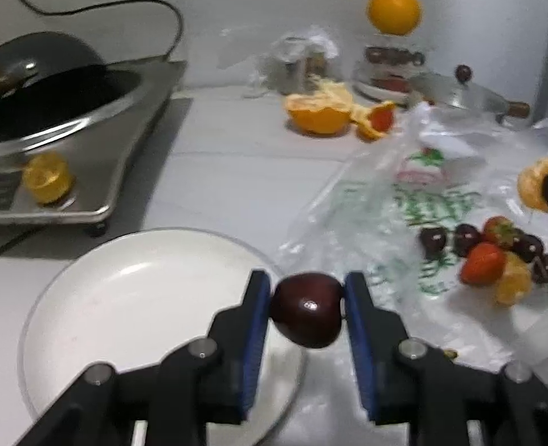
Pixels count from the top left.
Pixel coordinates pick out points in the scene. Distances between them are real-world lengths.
> Compute the norm of the vector from the spot at pixel (264, 86) to the spot at pixel (425, 297).
488 mm
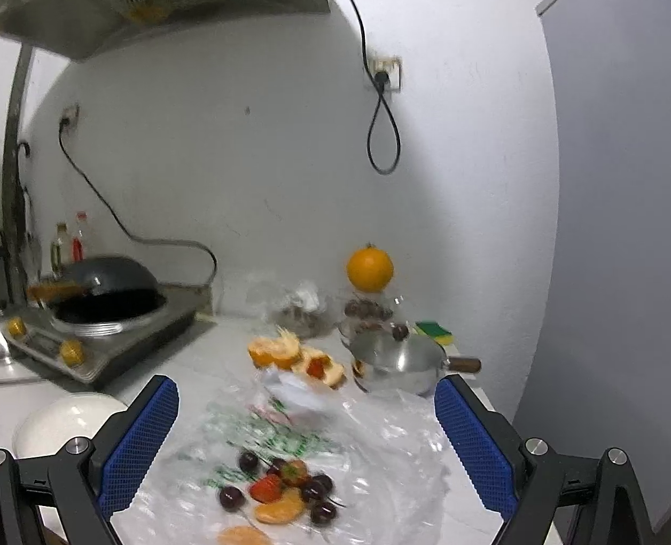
> Compute the norm of the vector from the spot at pixel (578, 288) to the spot at pixel (69, 313).
978 mm
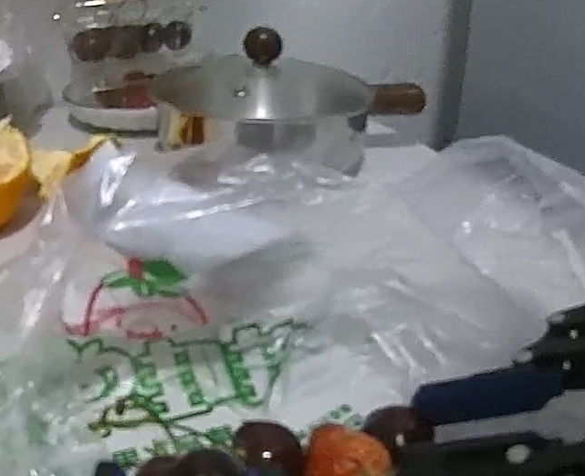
> Compute the norm of the vector from the spot at pixel (381, 460) to the spot at pixel (565, 388).
81 mm
